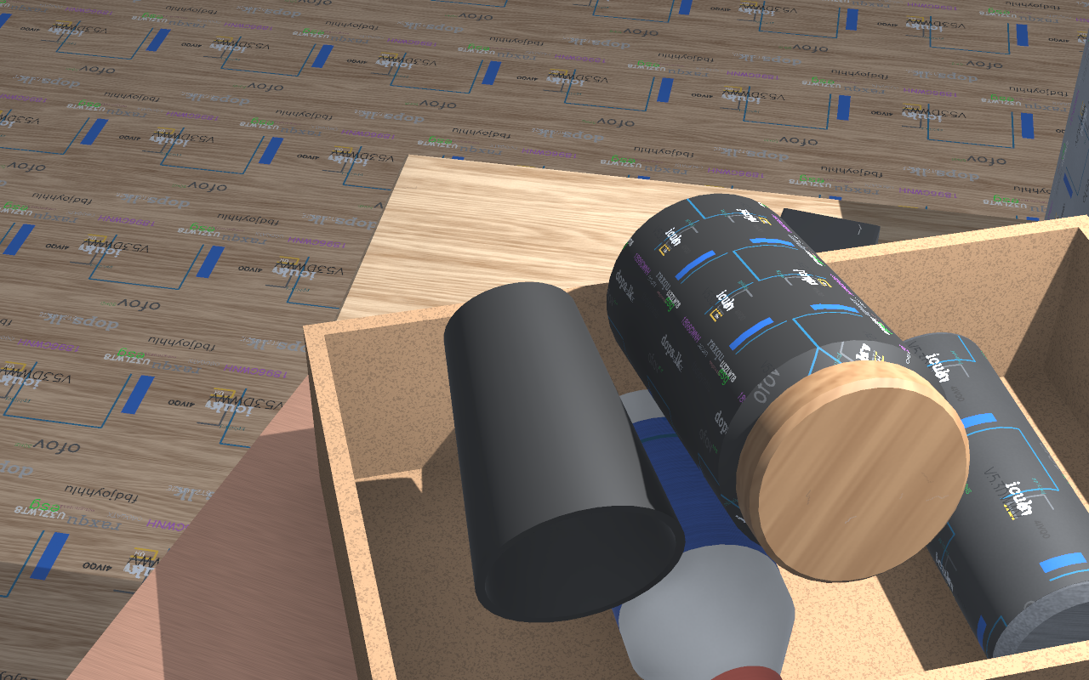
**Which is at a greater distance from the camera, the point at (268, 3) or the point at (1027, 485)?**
point at (268, 3)

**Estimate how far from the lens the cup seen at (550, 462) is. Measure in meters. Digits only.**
0.511

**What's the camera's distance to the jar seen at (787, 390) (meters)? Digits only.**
0.481

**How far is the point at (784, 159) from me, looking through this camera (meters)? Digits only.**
2.016

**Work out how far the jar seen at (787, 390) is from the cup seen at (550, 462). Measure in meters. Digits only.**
0.075

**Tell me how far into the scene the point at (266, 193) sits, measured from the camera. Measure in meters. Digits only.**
1.960

